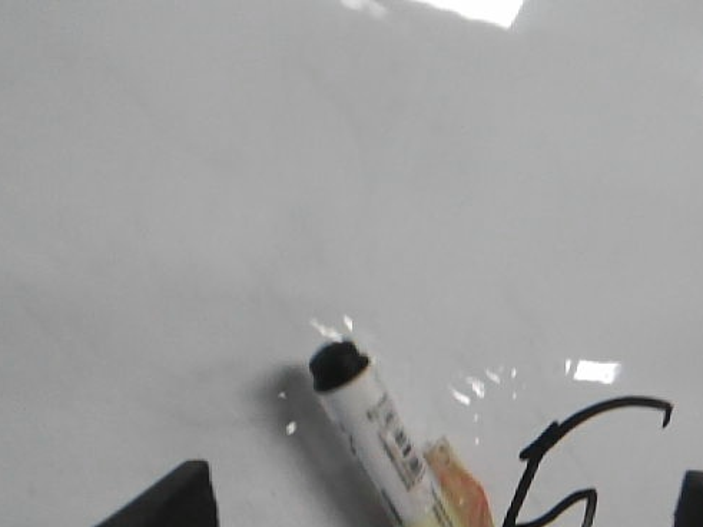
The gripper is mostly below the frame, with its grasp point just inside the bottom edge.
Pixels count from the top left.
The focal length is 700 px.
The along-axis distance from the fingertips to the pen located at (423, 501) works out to 6.6 cm.
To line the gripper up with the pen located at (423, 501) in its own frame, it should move 0.6 cm to the left and 4.4 cm down.
